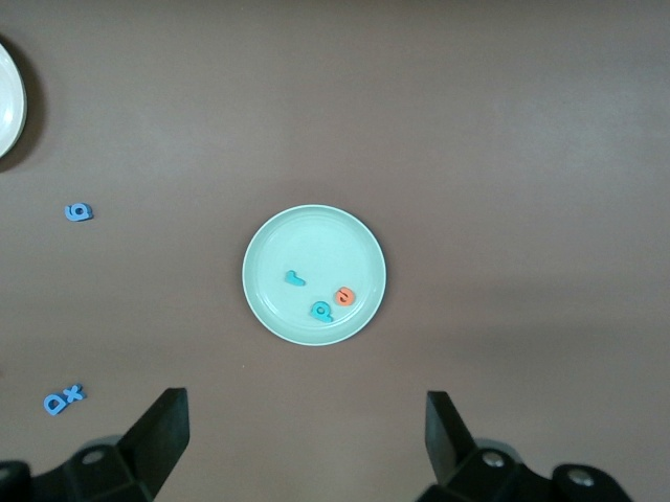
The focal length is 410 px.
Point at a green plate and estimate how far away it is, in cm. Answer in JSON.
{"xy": [272, 303], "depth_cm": 58.4}
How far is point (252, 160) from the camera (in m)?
0.567
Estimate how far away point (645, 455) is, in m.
0.609
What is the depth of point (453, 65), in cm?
54.4
